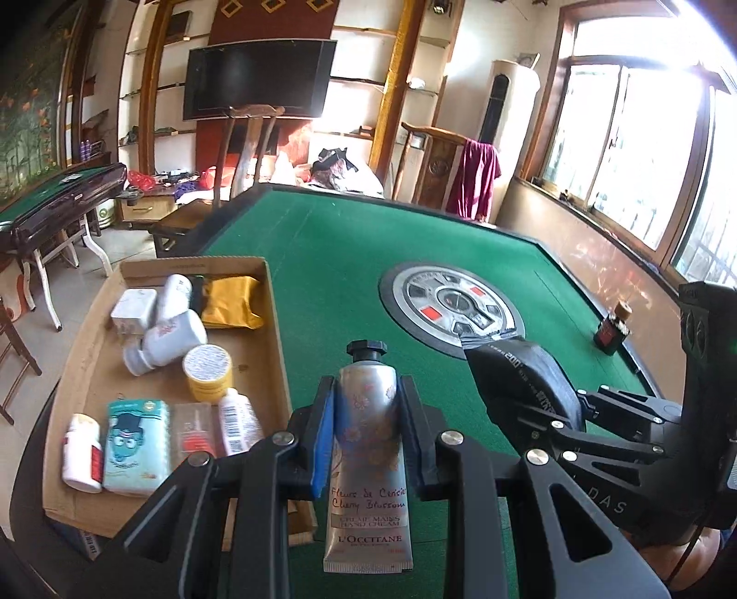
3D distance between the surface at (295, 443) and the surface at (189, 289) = 260 mm
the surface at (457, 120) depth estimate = 1704 mm
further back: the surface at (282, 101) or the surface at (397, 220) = The surface at (282, 101)
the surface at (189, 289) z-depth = 262 mm
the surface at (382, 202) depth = 696 mm
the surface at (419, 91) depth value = 1619 mm
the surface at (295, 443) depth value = 76 mm
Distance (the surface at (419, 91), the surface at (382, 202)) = 1672 mm
